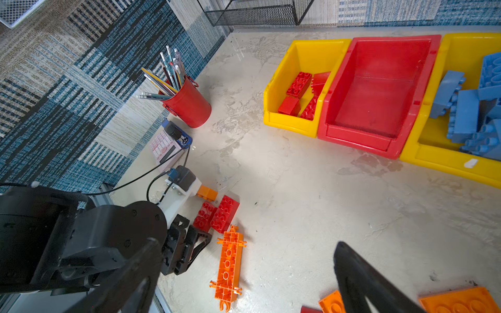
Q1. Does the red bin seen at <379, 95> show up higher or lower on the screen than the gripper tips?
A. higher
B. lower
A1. A

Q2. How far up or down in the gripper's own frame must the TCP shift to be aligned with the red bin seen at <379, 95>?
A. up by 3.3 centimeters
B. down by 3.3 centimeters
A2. A

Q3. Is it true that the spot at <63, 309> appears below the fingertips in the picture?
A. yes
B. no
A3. A

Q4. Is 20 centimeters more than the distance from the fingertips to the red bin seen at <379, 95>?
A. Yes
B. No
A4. B

